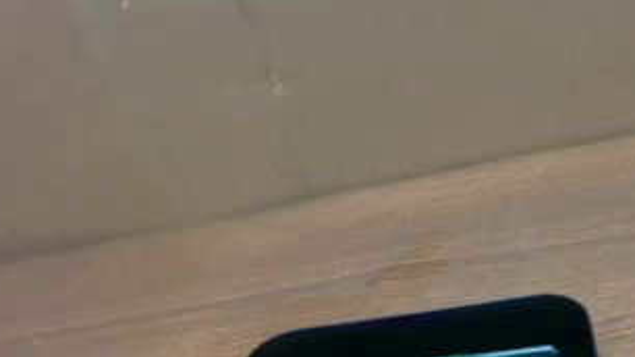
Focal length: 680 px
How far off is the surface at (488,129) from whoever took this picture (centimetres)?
59.8 centimetres
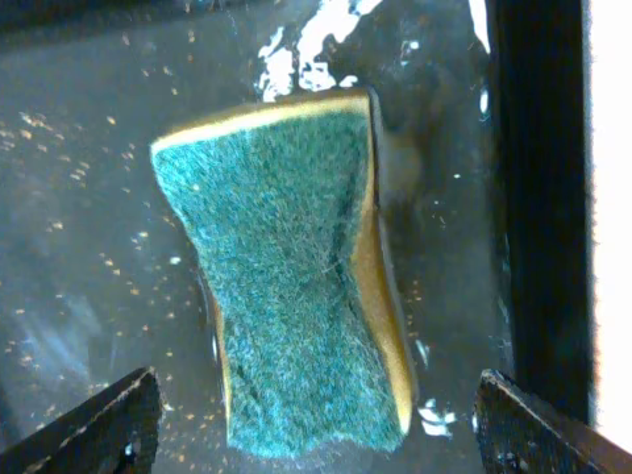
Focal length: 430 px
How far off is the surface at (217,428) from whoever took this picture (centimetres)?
14.4 centimetres
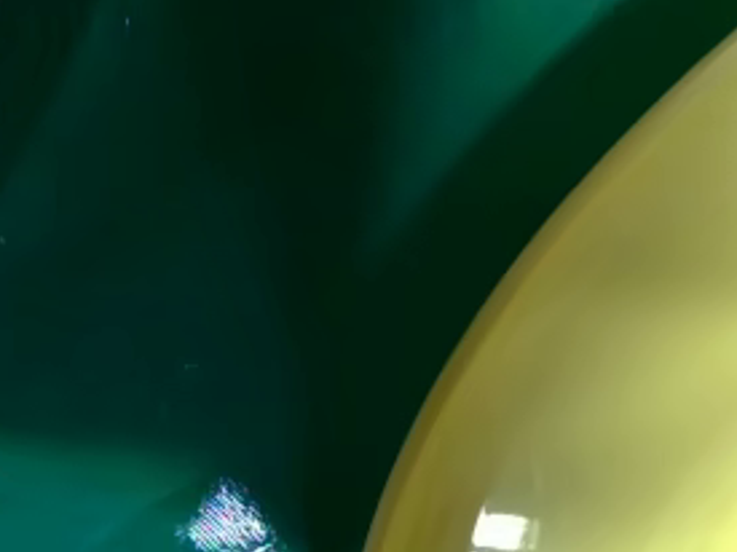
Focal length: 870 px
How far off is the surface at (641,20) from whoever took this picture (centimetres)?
8.0 centimetres
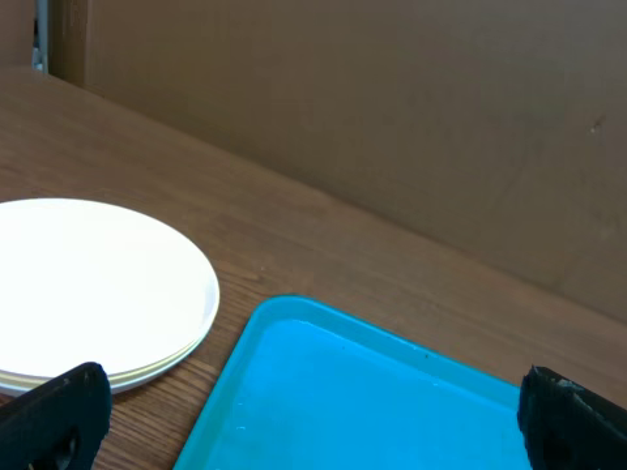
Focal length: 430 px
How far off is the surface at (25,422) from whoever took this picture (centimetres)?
6.9 centimetres
